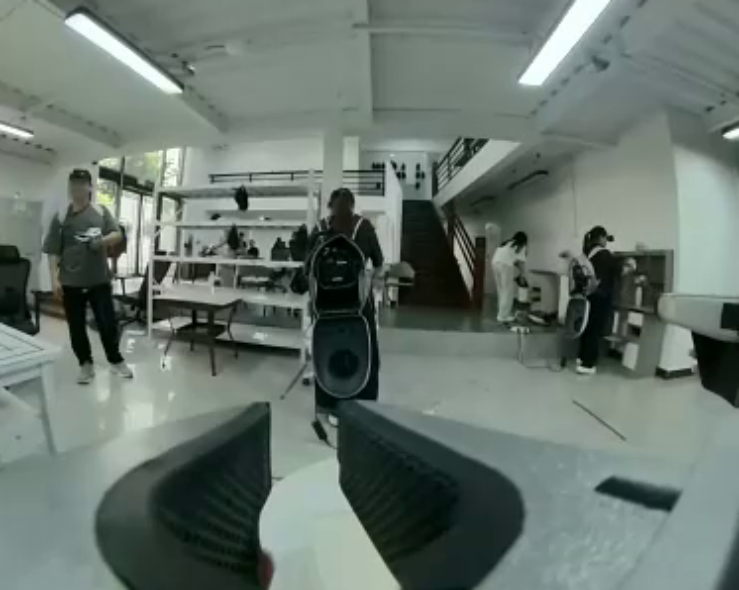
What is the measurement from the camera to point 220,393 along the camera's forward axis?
215.4 centimetres

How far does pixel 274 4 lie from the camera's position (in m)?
1.506

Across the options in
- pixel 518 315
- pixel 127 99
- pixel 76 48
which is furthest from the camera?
pixel 518 315

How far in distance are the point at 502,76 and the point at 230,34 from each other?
102.63 inches

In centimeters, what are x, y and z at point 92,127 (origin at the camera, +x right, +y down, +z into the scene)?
(-387.1, -235.3, 270.8)

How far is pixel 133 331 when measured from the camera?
10.300 ft

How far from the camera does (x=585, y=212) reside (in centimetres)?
435.7

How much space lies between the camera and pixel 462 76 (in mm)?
2583

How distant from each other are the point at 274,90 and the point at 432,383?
346.3 centimetres

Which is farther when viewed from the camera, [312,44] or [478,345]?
[478,345]

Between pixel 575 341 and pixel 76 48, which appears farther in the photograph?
pixel 575 341

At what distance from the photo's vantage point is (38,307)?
5.147 ft

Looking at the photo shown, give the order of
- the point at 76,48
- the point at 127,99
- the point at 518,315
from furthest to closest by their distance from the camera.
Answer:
the point at 518,315
the point at 127,99
the point at 76,48

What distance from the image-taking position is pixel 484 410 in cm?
237.0

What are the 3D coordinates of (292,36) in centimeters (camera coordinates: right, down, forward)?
(-53.8, -208.8, 184.3)

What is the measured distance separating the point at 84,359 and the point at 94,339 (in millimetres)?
1136

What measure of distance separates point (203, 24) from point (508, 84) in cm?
298.3

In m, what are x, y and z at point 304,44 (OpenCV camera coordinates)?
(-0.474, -2.143, 2.004)

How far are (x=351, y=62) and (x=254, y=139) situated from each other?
69.49 inches

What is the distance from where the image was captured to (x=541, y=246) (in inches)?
209.51

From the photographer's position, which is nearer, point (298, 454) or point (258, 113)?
point (298, 454)

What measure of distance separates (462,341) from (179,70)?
13.695ft

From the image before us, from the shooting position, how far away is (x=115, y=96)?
2216 millimetres
